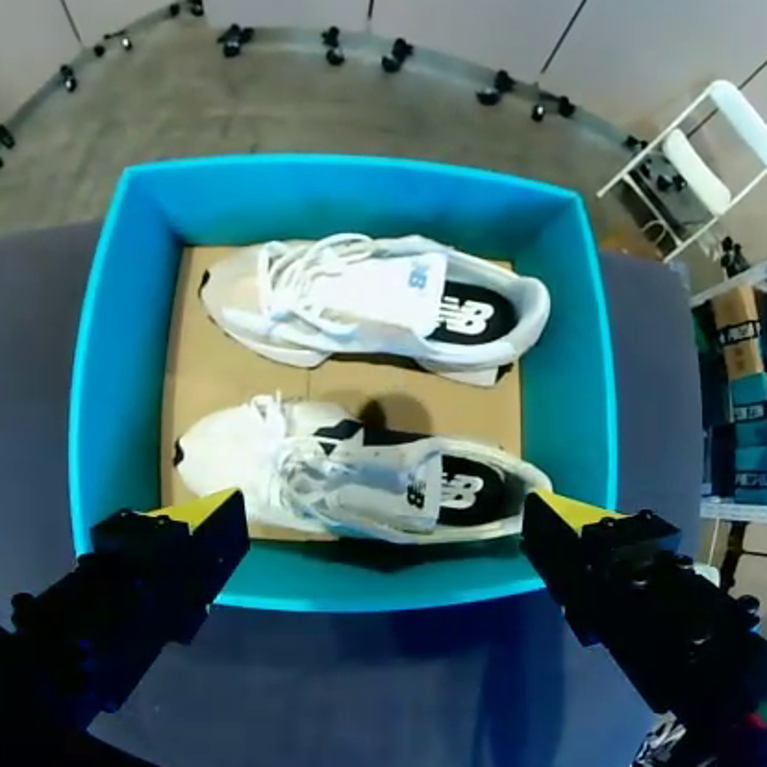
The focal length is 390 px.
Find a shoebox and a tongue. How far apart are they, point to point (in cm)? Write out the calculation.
Shoebox: at (158, 369), depth: about 32.0 cm
Tongue: at (395, 291), depth: about 26.3 cm
Difference across the image: about 22.6 cm
Depth difference = 32.0 - 26.3 = 5.7 cm
Total distance = sqrt(difference across the image^2 + depth difference^2) = sqrt(22.6^2 + 5.7^2) = 23.3 cm
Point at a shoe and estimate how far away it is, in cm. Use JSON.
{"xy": [301, 304], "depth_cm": 27.1}
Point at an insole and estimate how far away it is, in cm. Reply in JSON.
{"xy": [478, 315], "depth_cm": 33.9}
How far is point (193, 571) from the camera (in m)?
0.07
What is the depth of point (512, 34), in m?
1.21
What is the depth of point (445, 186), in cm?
28.1
